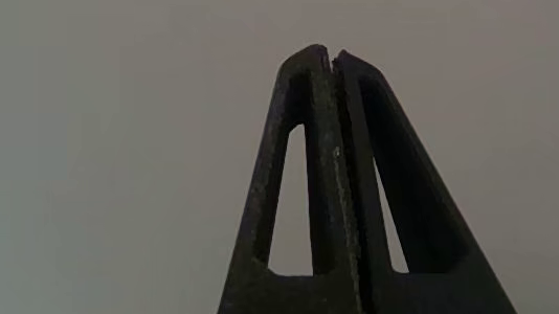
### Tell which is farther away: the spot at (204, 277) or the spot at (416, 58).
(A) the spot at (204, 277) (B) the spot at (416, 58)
A

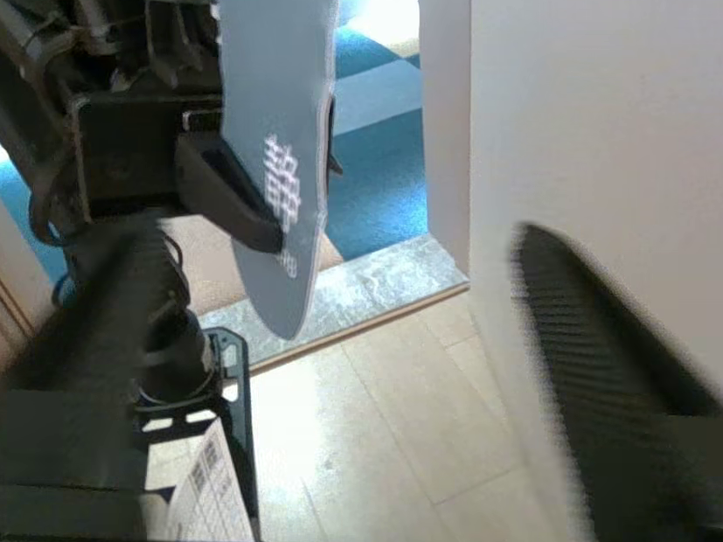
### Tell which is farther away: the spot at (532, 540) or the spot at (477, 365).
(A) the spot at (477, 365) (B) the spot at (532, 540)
A

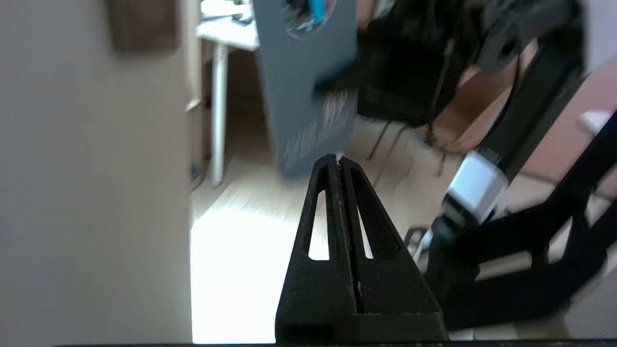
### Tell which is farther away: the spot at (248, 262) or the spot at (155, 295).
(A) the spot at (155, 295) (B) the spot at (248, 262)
B

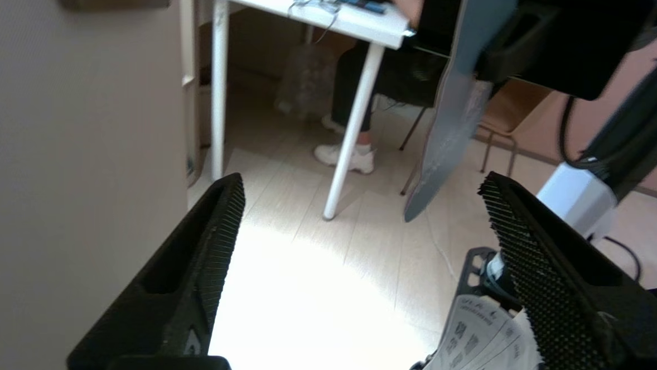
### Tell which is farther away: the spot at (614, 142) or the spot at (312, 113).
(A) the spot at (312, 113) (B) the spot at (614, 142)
A

